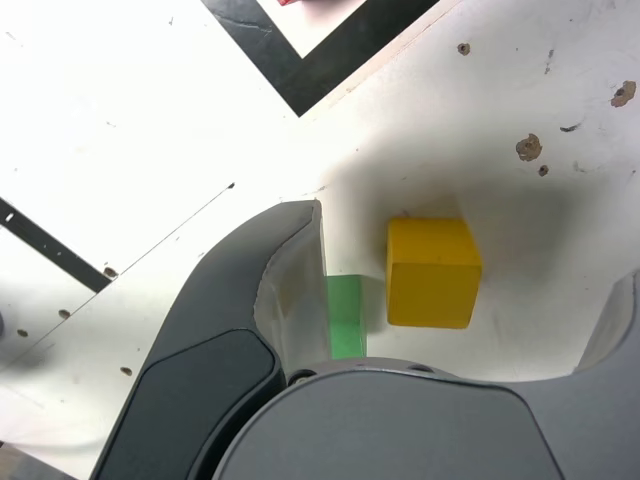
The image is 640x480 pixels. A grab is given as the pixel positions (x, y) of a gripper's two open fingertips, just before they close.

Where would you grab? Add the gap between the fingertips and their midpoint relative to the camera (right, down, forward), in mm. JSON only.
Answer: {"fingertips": [[366, 256], [485, 262]], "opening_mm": 61, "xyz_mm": [57, 10, 204]}

